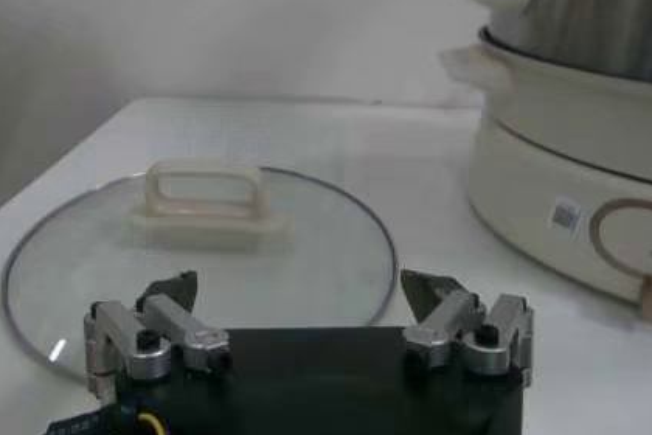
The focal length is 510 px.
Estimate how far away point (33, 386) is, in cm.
27.6
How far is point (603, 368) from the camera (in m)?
0.290
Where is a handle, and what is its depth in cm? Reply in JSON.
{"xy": [165, 205], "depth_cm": 39.2}
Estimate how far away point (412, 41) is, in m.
0.706
